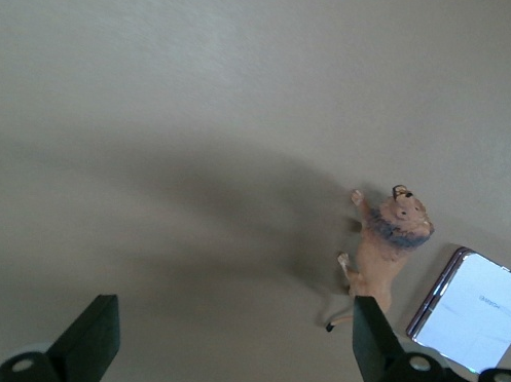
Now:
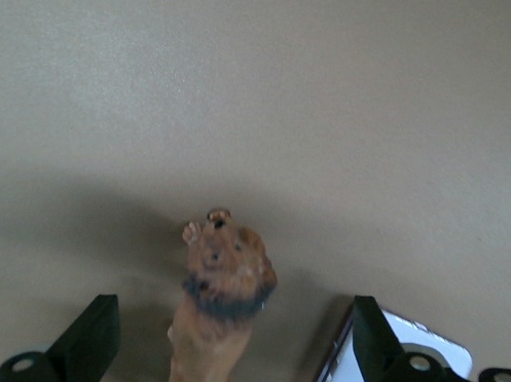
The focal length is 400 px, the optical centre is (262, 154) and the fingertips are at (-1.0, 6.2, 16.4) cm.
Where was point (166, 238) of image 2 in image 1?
[339, 199]
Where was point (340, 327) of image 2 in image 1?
[447, 265]
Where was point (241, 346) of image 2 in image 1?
[401, 267]
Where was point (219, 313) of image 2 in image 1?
[401, 245]
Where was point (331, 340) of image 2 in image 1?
[439, 274]
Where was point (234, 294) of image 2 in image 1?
[419, 233]
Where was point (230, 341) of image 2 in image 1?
[399, 262]
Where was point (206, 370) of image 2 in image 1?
[383, 278]
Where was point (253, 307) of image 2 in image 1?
[421, 243]
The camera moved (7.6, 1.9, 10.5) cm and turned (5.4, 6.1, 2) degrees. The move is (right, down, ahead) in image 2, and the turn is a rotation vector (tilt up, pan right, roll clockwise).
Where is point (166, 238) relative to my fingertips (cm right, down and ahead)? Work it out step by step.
In image 1: (339, 199)
Lens distortion: small
Without the rotation = (339, 199) rotated by (-5.4, -6.1, -2) degrees = (299, 235)
Shift in x = 299 - 166 = 133 px
Pixels from centre = 299 - 262 = 37 px
Depth = (focal length * move right - pixels from centre * move ahead) / shift = (400 * 7.6 - 37 * 10.5) / 133 = (3040 - 388.5) / 133 = 2651.5 / 133 = 19.9 cm
Right of the camera = (x - centre x) * depth / focal length = (166 - 262) * 19.9 / 400 = -4.8 cm
Down from the camera = (y - centre y) * depth / focal length = (238 - 154) * 19.9 / 400 = 4.2 cm
From the fingertips = (right, down, depth) - fingertips = (-4.8, 4.2, 19.9) - (-1.0, 6.2, 16.4) = (-3.8, -2.0, 3.5) cm
Is that point where the fingertips would close? no
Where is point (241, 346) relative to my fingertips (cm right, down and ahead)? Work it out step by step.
In image 1: (401, 267)
Lens distortion: small
Without the rotation = (401, 267) rotated by (-5.4, -6.1, -2) degrees = (363, 300)
Shift in x = 363 - 241 = 122 px
Pixels from centre = 363 - 262 = 101 px
Depth = (focal length * move right - pixels from centre * move ahead) / shift = (400 * 7.6 - 101 * 10.5) / 122 = (3040 - 1060.5) / 122 = 1979.5 / 122 = 16.2 cm
Right of the camera = (x - centre x) * depth / focal length = (241 - 262) * 16.2 / 400 = -0.9 cm
Down from the camera = (y - centre y) * depth / focal length = (346 - 154) * 16.2 / 400 = 7.8 cm
From the fingertips = (right, down, depth) - fingertips = (-0.9, 7.8, 16.2) - (-1.0, 6.2, 16.4) = (0.1, 1.6, -0.2) cm
Is that point where the fingertips would close? maybe
